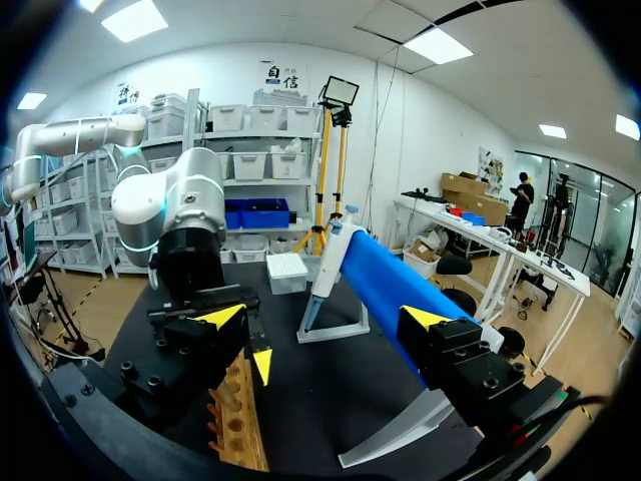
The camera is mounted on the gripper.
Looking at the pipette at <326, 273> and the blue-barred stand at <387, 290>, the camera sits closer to the blue-barred stand.
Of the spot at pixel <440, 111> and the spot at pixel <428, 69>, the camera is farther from the spot at pixel <440, 111>.
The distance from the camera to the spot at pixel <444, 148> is 2.8 m.
